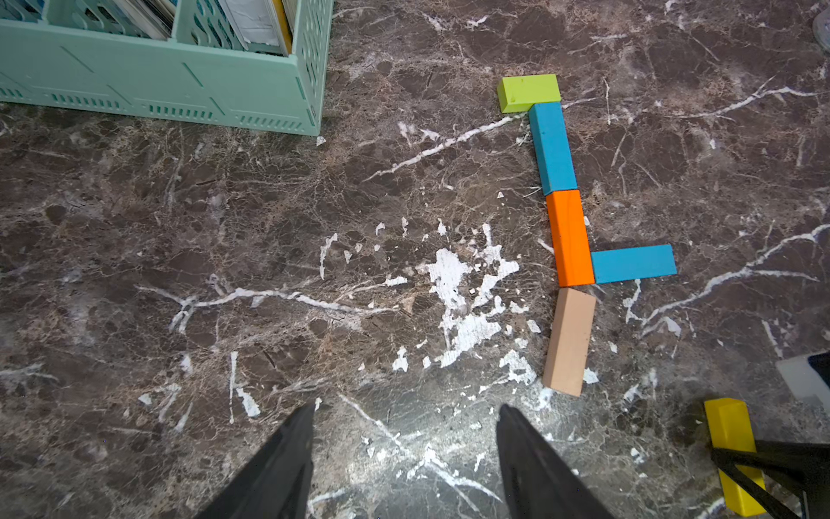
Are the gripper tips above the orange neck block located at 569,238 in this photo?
no

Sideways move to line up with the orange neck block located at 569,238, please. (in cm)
16.2 centimeters to the right

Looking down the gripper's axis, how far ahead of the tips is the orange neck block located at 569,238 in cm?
20.1 centimeters

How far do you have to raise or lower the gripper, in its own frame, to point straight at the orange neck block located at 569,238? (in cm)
2.4 centimeters down

